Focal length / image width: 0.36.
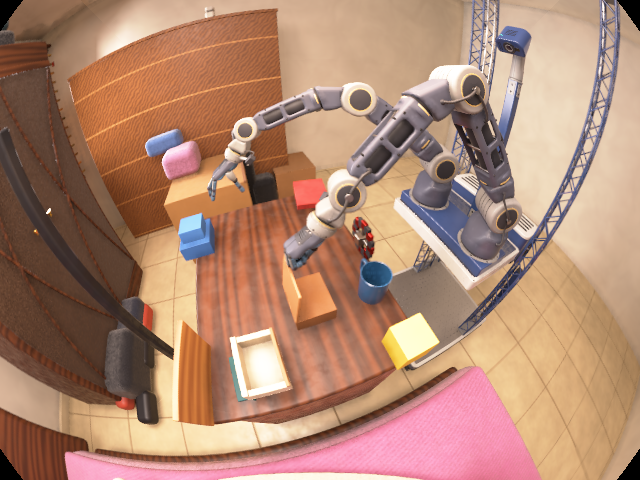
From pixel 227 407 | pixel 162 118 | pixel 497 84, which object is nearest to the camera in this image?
pixel 227 407

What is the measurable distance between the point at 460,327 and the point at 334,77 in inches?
101.73

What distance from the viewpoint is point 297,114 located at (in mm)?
551

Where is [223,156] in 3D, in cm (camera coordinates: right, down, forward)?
(-85.9, -74.3, 183.4)

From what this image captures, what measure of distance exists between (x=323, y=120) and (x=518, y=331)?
2.81 meters

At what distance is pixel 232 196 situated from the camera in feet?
4.93

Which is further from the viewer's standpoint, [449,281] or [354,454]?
[449,281]

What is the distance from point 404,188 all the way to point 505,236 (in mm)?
2135

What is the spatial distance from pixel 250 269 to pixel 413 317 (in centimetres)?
51.0

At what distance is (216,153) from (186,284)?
3.866ft

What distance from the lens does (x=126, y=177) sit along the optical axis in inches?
62.34

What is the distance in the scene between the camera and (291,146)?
2.51 m

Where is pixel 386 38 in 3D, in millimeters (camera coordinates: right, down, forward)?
(773, -2343, 1871)

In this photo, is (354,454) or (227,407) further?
(354,454)

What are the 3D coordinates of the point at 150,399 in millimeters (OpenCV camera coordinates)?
(-1001, 942, 860)

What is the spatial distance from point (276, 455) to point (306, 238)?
81.9cm

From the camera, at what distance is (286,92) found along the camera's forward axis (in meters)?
2.06

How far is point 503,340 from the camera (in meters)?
1.16

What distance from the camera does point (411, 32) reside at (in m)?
1.85

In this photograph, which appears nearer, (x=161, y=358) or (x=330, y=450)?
(x=330, y=450)

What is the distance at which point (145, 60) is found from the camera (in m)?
1.03

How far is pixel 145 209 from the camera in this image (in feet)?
6.15

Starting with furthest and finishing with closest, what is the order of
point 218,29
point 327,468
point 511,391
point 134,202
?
1. point 134,202
2. point 218,29
3. point 511,391
4. point 327,468
